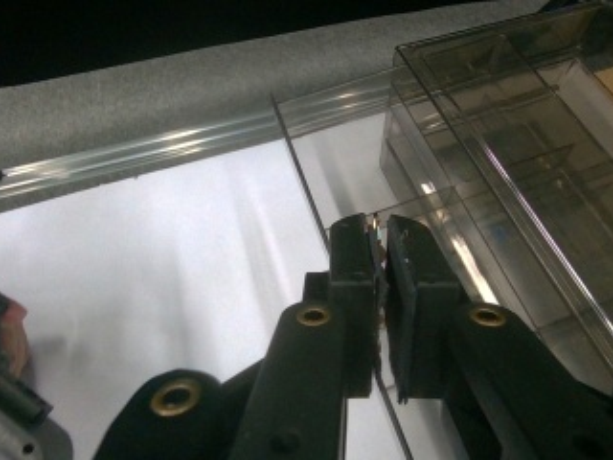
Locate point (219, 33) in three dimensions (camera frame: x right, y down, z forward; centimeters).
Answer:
(-23.0, -52.5, 112.5)

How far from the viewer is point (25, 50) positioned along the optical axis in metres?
1.06

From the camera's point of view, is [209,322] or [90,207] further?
[90,207]

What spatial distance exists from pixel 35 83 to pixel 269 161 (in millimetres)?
1255

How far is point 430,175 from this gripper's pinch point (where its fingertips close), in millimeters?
120

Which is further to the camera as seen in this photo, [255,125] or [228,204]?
[255,125]

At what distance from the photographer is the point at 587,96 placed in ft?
0.81

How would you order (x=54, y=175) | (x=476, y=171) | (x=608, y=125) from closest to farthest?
(x=476, y=171) → (x=608, y=125) → (x=54, y=175)

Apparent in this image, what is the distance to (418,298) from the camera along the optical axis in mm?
74

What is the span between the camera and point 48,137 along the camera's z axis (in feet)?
3.79

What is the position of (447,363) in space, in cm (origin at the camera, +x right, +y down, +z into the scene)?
(2.6, 2.5, 7.6)

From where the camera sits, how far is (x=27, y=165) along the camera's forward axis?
111.2 cm

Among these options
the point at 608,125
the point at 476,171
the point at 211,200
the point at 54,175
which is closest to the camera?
the point at 476,171

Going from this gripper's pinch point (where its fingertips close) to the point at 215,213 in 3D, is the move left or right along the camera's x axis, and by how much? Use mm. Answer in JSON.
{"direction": "left", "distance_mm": 79}

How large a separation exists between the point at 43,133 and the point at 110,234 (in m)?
1.08

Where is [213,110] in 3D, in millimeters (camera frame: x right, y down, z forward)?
(-251, -327, 1154)

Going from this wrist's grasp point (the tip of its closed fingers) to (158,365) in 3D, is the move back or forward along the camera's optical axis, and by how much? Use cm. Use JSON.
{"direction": "forward", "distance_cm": 13.6}

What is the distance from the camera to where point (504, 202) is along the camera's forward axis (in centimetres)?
17.3

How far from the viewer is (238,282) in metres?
0.27

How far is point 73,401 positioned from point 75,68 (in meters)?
1.14

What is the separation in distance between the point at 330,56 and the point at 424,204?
3.493 ft

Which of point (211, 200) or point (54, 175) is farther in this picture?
point (54, 175)

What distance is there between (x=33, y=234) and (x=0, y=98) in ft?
3.97

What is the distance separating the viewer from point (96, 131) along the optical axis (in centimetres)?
115.3

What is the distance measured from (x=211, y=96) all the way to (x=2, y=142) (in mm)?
561

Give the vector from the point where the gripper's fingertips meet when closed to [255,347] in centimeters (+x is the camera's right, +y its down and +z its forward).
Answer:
(-4.6, 6.3, 13.7)

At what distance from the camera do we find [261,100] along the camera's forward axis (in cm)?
115.1
